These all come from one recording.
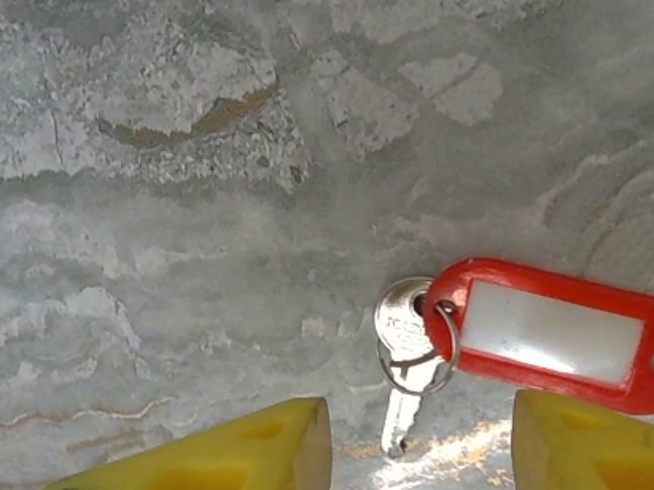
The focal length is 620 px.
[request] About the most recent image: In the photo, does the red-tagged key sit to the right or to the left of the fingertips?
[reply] Right
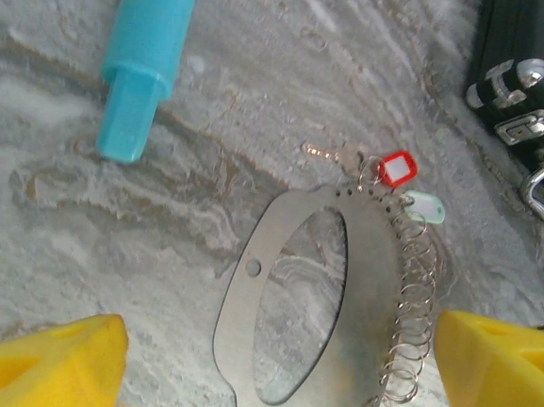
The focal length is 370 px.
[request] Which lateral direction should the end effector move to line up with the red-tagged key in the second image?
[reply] Right
